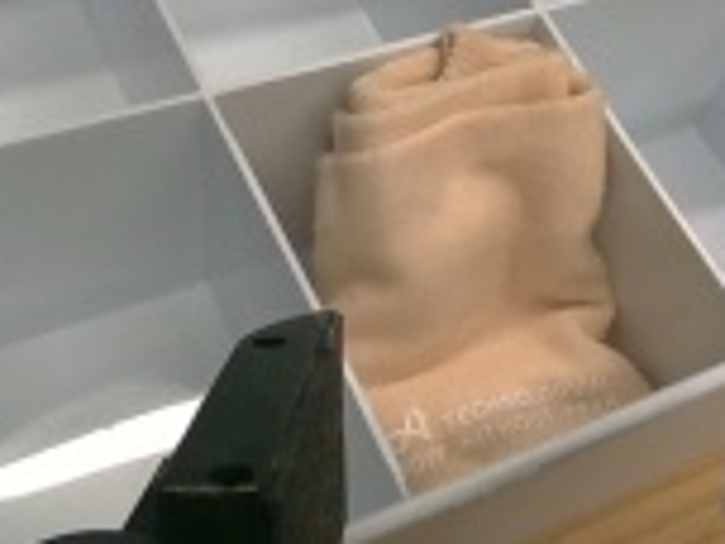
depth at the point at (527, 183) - 17 centimetres
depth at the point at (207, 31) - 24 centimetres
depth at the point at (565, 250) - 18 centimetres
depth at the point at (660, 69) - 22 centimetres
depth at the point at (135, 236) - 19 centimetres
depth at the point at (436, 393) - 17 centimetres
